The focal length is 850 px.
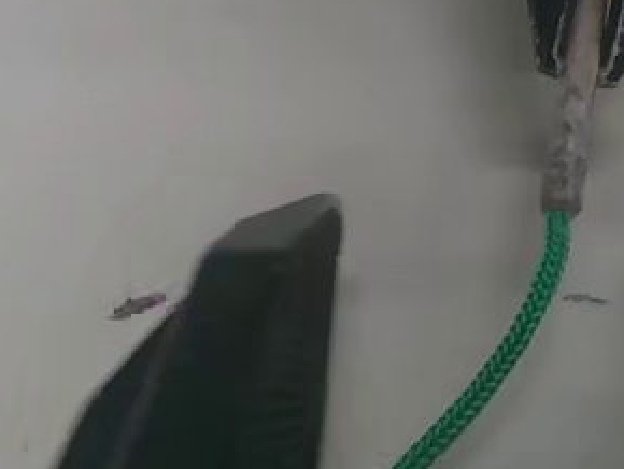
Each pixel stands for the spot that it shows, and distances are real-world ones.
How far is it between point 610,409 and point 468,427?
0.017m

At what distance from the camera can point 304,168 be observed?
0.415 feet

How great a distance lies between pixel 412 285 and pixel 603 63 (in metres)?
0.039

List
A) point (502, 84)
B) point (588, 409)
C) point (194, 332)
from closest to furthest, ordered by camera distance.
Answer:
point (194, 332)
point (588, 409)
point (502, 84)

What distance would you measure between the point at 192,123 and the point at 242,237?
56 millimetres

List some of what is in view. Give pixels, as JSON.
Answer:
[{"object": "thin green lace", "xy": [485, 371]}]

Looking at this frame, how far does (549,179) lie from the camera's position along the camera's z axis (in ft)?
0.347

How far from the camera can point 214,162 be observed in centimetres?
13.1

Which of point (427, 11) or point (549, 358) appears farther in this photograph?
point (427, 11)

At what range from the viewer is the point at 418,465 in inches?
3.93

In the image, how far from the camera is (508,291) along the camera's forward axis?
0.109m

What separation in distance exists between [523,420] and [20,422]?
63mm

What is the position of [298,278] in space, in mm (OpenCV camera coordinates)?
(-1, 4, 82)

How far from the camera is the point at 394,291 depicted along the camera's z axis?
113 millimetres

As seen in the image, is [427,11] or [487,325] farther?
[427,11]

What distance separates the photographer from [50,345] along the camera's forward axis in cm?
12.1

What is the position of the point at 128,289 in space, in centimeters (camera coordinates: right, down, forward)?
(-2.5, 0.7, 12.2)

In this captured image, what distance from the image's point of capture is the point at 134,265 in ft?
0.407
